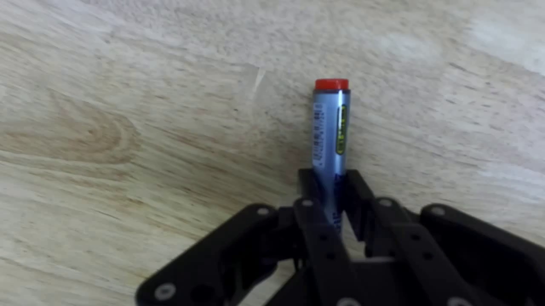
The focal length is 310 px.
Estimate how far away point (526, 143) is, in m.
0.185
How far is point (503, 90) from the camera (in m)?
0.179
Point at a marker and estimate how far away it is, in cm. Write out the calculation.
Position in the image: (332, 92)
Edge pixels: (312, 155), (345, 156)
Apparent span = sqrt((345 - 312)^2 + (156 - 155)^2) = 33 px
Real span ≈ 1.7 cm
Depth = focal length * real span / apparent span = 310 * 1.7 / 33 = 16.0 cm
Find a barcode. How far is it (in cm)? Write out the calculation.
Position in the image: (318, 126)
Edge pixels: (318, 166), (319, 103)
Apparent span = sqrt((319 - 318)^2 + (166 - 103)^2) = 63 px
Real span ≈ 3.2 cm
Depth = focal length * real span / apparent span = 310 * 3.2 / 63 = 15.7 cm
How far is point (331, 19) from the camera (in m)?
0.171
